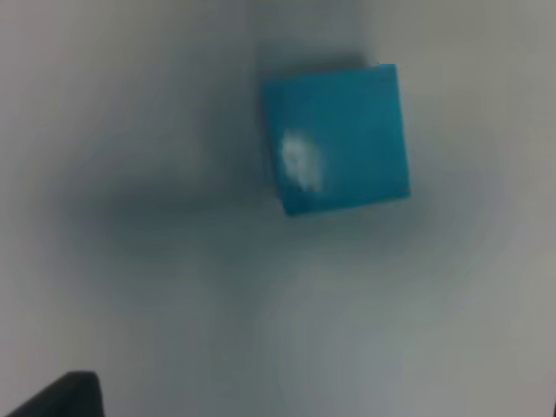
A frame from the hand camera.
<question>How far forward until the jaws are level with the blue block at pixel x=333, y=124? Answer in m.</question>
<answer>0.085m from the fingertips.</answer>
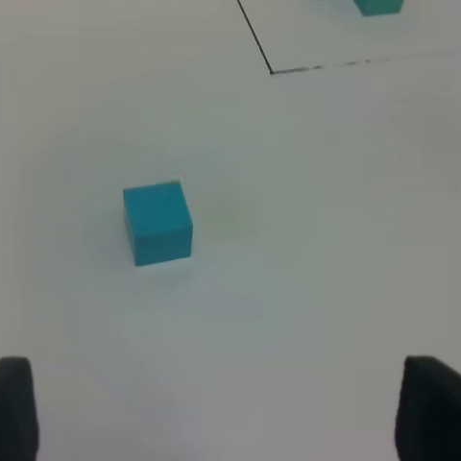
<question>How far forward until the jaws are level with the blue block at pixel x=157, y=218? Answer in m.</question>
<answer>0.242m from the fingertips.</answer>
